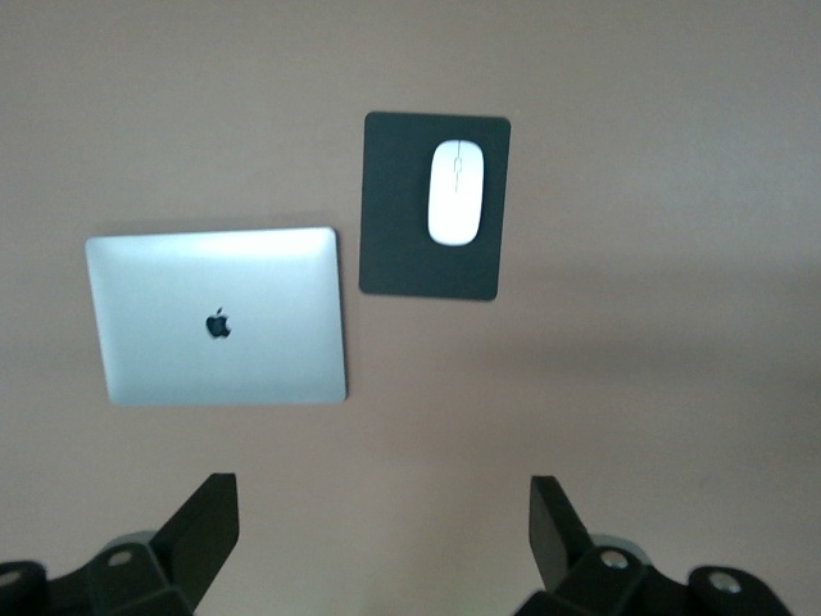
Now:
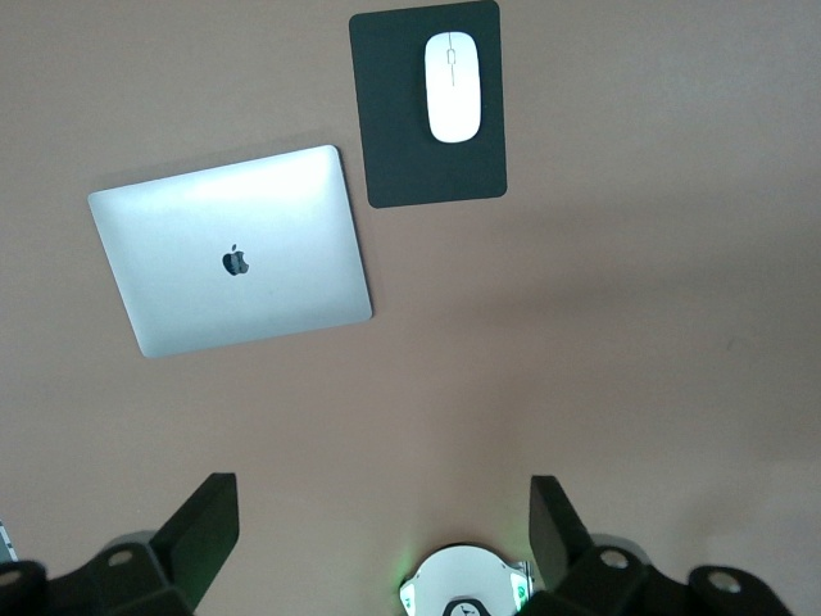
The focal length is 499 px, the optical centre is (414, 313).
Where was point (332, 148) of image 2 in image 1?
[331, 230]
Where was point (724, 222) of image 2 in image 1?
[707, 359]
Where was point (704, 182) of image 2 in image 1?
[691, 318]
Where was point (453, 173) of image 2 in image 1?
[445, 273]
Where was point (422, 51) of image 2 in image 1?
[431, 155]
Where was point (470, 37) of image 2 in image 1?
[479, 149]
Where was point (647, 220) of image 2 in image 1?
[631, 345]
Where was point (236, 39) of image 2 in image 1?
[256, 117]
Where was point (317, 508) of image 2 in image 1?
[260, 584]
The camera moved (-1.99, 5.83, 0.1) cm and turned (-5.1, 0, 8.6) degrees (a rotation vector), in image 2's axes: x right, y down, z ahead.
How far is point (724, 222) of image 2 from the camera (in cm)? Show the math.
Same point in image 1: (707, 359)
Lens distortion: small
Corrected for the turn = (707, 359) rotated by (5.1, 0, -8.6) degrees = (707, 270)
Disparity in y = 270 - 222 = 48 px
Pixels from centre = 270 - 313 = -43 px
Depth = (focal length * move down - pixels from centre * move ahead) / disparity = (499 * 5.83 - (-43) * 0.1) / 48 = (2909.17 - (-4.3)) / 48 = 2913.47 / 48 = 60.7 cm
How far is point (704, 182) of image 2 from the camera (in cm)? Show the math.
Same point in image 1: (691, 318)
Lens distortion: small
Corrected for the turn = (691, 318) rotated by (5.1, 0, -8.6) degrees = (687, 232)
Disparity in y = 232 - 182 = 50 px
Pixels from centre = 232 - 313 = -81 px
Depth = (focal length * move down - pixels from centre * move ahead) / disparity = (499 * 5.83 - (-81) * 0.1) / 50 = (2909.17 - (-8.1)) / 50 = 2917.27 / 50 = 58.3 cm
